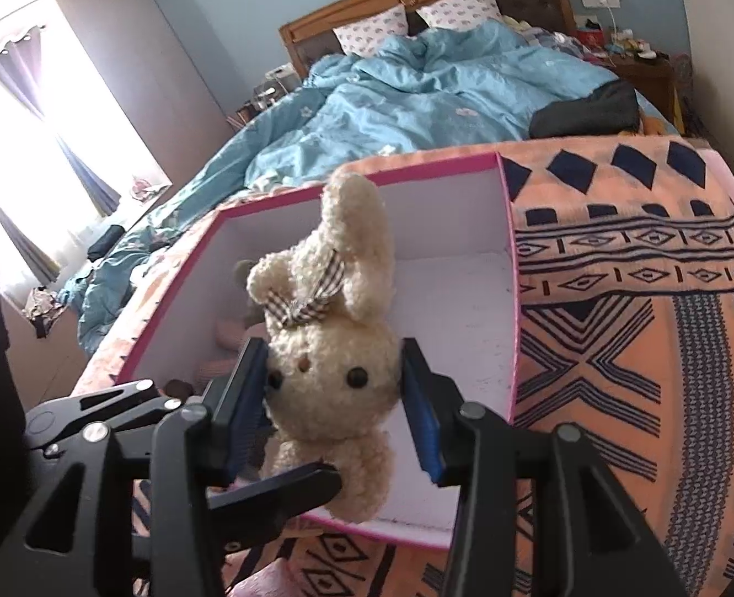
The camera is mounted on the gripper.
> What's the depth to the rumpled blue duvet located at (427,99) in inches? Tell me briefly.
34 inches or so.
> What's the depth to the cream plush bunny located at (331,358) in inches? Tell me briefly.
4 inches or so.
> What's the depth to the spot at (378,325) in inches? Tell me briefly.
4 inches or so.
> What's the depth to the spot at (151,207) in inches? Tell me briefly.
78 inches or so.
